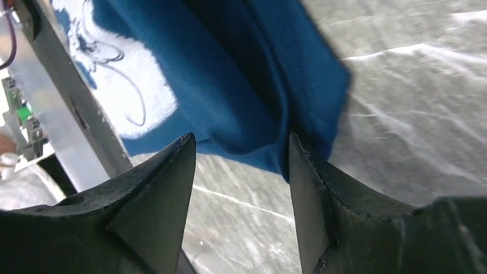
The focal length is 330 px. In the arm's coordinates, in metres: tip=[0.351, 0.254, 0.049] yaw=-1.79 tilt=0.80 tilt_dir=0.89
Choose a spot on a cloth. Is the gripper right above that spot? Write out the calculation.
Cloth: at (192, 36)
Going straight down, the gripper lands at: (240, 141)
Error right in the image ≈ -0.021 m
Error up in the image ≈ 0.045 m
Image right, in the arm's axes = (cos(yaw), sin(yaw)) = (cos(-1.79), sin(-1.79)) = (-0.217, -0.976)
Image up, in the arm's axes = (-sin(yaw), cos(yaw)) = (0.976, -0.217)
Move = error right × image right + error up × image up = -0.021 × (-0.217, -0.976) + 0.045 × (0.976, -0.217) = (0.048, 0.011) m
Target = tip + move = (0.351, 0.254) + (0.048, 0.011) = (0.399, 0.265) m
Length of the move = √(0.048² + 0.011²) = 0.049 m
Lined up (within 0.02 m)? 0.049 ≥ 0.02, so no
